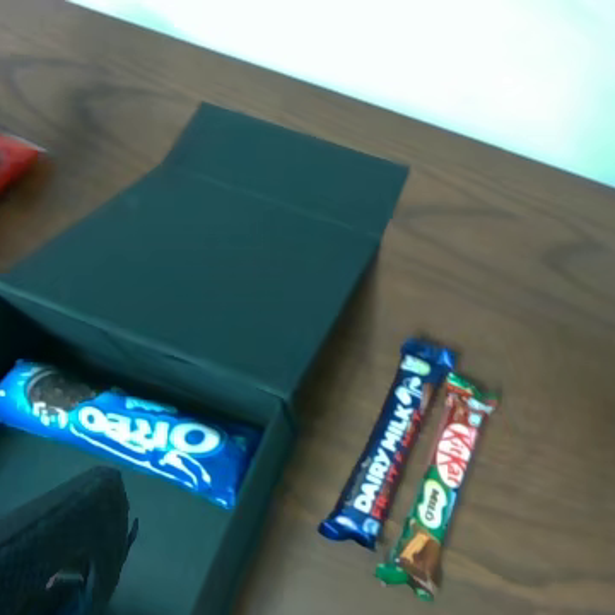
1. how far to the dark blue packet at pixel (352, 523) from the fingertips
My estimate: 0.275 meters.
2. how much further does the gripper need to advance to be level with the lid
Still 0.286 meters.
3. Which direction, left or right, aligns the end effector with the lid?
Left for the lid.
